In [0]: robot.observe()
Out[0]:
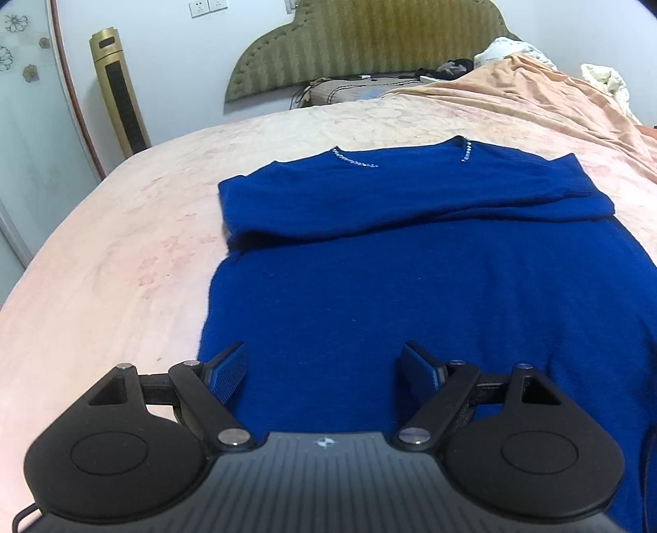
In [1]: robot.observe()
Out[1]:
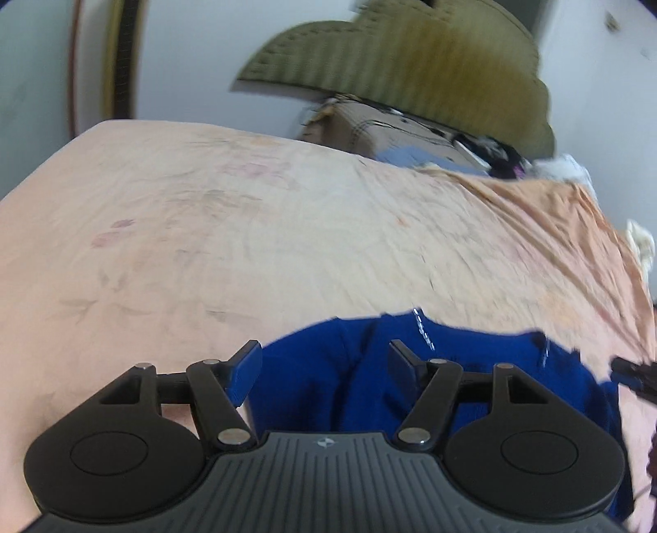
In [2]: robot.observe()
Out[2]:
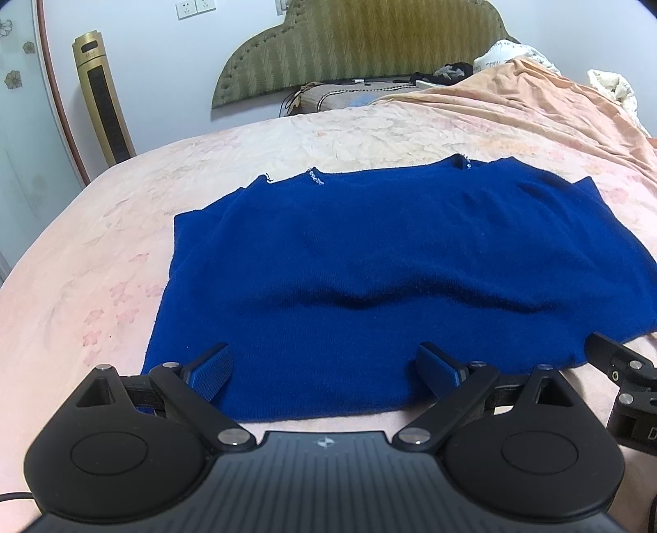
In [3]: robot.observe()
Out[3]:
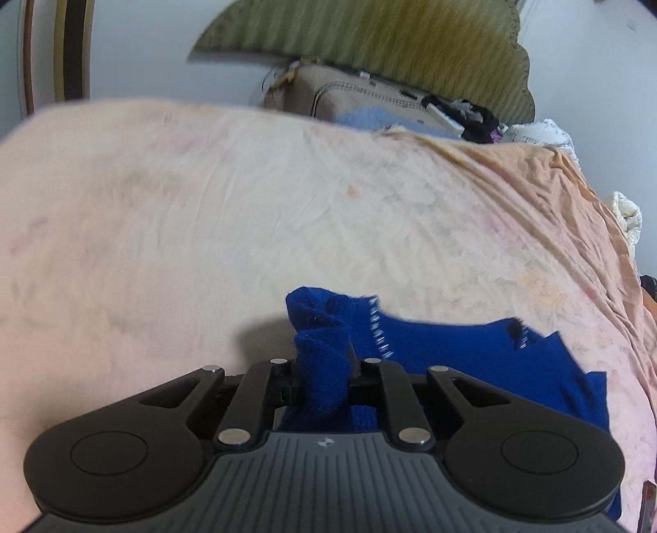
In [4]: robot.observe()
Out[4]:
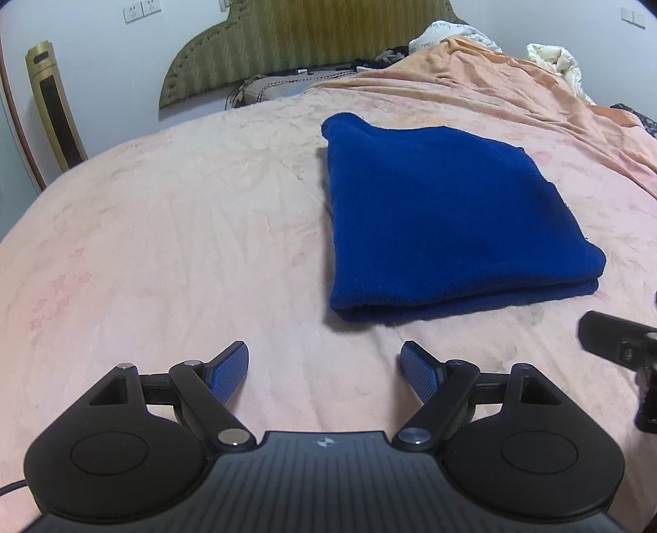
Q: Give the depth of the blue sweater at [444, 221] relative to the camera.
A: The photo places the blue sweater at [444, 221] at a depth of 19.3 centimetres.
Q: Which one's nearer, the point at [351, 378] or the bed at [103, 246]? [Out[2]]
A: Out of the point at [351, 378] and the bed at [103, 246], closest to the camera is the point at [351, 378].
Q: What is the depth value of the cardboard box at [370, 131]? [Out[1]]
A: The camera is separated from the cardboard box at [370, 131] by 87.8 centimetres.
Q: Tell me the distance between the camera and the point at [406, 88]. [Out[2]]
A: The camera sees the point at [406, 88] at a depth of 104.2 centimetres.
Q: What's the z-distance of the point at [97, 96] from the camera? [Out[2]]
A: From the lens, the point at [97, 96] is about 77.3 centimetres away.
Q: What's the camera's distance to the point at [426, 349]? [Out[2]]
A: The estimated depth of the point at [426, 349] from the camera is 13.0 centimetres.
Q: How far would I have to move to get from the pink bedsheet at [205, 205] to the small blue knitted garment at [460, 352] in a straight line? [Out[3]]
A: A string stretched from the pink bedsheet at [205, 205] to the small blue knitted garment at [460, 352] would measure 26.8 centimetres.
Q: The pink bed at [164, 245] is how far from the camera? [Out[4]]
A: In camera coordinates, the pink bed at [164, 245] has a depth of 25.6 centimetres.
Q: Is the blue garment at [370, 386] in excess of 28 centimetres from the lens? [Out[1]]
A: nope
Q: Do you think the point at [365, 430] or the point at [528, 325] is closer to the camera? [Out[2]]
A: Between the point at [365, 430] and the point at [528, 325], the lens is nearest to the point at [365, 430].
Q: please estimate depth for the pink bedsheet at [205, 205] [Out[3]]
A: The estimated depth of the pink bedsheet at [205, 205] from the camera is 26.9 centimetres.
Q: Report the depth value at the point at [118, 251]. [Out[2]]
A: Seen from the camera, the point at [118, 251] lies at a depth of 29.0 centimetres.
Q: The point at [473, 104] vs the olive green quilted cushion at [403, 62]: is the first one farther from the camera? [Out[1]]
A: yep
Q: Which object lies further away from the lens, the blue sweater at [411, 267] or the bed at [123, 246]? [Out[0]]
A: Of the blue sweater at [411, 267] and the bed at [123, 246], the more distant from the viewpoint is the bed.
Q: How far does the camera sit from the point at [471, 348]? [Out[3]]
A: The point at [471, 348] is at a depth of 25.2 centimetres.
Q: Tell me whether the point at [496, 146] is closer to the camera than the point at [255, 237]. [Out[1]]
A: nope
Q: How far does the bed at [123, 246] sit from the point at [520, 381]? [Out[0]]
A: The vector from the point at [520, 381] to the bed at [123, 246] has a length of 38.6 centimetres.
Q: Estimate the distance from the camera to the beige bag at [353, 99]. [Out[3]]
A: The beige bag at [353, 99] sits 77.3 centimetres from the camera.
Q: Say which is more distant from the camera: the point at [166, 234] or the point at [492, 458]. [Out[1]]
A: When the point at [166, 234] and the point at [492, 458] are compared by camera distance, the farther is the point at [166, 234].
